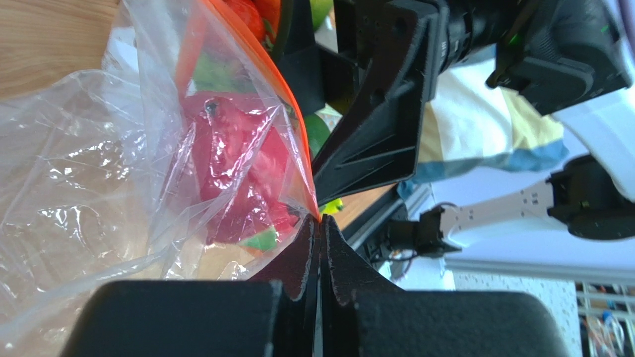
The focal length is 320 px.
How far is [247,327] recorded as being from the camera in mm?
31

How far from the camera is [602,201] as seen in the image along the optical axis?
360 millimetres

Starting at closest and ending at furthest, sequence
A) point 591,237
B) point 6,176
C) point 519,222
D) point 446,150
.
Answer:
1. point 6,176
2. point 591,237
3. point 519,222
4. point 446,150

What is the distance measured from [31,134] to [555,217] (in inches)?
21.46

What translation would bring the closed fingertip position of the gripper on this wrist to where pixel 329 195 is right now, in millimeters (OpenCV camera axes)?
(5, -11, 39)

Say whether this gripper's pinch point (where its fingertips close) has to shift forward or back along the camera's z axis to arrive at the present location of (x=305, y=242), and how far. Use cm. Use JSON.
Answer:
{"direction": "back", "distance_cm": 4.2}

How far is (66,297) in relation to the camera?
24.2 centimetres

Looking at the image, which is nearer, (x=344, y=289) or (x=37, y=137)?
(x=344, y=289)

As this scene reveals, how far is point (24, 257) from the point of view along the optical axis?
228mm

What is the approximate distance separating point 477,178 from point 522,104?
263mm

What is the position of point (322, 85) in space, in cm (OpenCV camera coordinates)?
(0.0, -7.5, 25.3)

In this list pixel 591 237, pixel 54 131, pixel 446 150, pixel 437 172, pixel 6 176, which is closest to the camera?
pixel 6 176

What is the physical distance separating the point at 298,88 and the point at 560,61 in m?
0.160

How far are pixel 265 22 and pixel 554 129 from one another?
0.603m

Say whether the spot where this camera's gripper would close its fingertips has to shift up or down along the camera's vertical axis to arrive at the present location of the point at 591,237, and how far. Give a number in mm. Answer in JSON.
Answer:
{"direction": "down", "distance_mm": 49}

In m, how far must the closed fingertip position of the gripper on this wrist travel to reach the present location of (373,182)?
0.062

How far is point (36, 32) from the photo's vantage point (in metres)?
0.252

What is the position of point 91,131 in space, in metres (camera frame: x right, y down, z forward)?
(-0.194, -0.043, 0.268)

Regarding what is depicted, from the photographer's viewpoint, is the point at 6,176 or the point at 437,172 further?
the point at 437,172

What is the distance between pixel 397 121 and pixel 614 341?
4418 millimetres

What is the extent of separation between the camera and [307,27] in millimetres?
215

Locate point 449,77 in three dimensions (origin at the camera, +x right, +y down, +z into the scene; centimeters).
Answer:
(25.0, -20.6, 63.1)

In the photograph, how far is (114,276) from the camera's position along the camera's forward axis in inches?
10.10

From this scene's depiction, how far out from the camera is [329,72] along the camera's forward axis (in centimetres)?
23.6

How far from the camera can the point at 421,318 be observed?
0.032m

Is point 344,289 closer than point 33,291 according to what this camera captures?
Yes

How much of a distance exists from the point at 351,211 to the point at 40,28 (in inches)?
18.65
